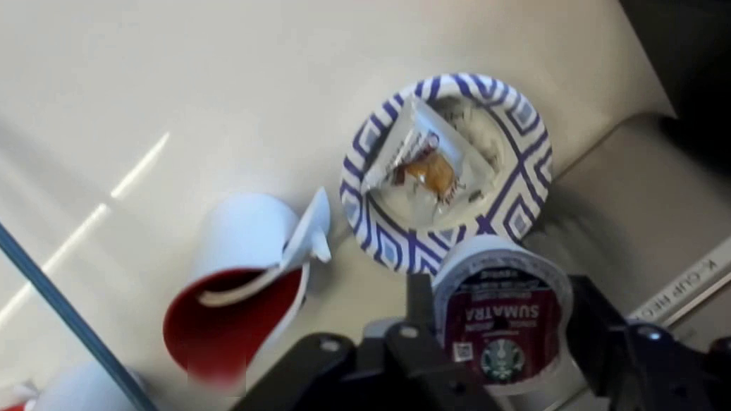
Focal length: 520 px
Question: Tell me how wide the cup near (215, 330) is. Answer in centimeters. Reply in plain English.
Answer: It's about 7.5 cm across.

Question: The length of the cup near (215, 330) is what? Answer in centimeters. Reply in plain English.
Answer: I make the cup near (215, 330) about 12.6 cm.

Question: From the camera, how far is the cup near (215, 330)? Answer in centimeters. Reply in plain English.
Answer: Roughly 33.8 cm from the viewpoint.

